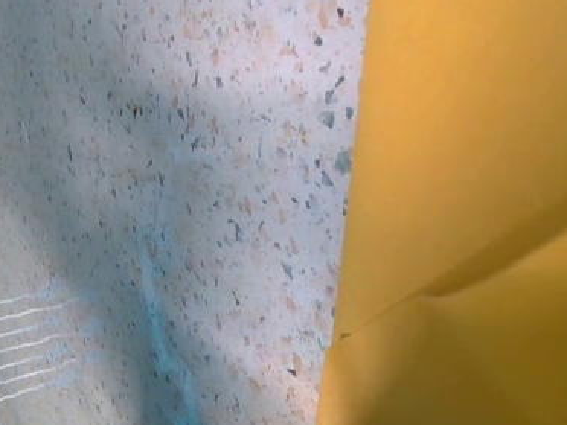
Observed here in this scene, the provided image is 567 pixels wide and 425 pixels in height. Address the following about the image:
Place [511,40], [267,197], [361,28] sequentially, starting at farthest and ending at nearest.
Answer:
1. [267,197]
2. [361,28]
3. [511,40]

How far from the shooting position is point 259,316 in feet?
0.391

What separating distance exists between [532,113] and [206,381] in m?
0.110

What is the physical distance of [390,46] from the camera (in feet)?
0.249

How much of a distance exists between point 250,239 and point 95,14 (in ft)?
0.279

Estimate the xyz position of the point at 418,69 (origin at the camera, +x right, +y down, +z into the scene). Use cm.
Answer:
(1.6, -1.7, 7.3)

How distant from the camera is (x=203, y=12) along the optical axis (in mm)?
118

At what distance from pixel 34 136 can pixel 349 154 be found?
0.610 ft

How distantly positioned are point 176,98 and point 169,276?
46mm

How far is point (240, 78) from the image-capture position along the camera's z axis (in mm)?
111

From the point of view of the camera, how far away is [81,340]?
243 millimetres

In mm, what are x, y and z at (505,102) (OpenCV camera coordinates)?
(24, -12, 64)

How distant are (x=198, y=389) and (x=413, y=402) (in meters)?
0.083

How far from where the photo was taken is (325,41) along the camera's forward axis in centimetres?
9.0

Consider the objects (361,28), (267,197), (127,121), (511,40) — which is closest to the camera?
(511,40)

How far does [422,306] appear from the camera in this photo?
3.08 inches

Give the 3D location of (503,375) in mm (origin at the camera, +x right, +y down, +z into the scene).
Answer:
(27, 20, 69)

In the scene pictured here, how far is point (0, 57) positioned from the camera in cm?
26.3

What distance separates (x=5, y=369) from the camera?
454 mm

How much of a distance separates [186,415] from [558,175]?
0.130 metres

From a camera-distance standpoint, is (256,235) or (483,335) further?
(256,235)

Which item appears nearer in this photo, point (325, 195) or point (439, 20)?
point (439, 20)
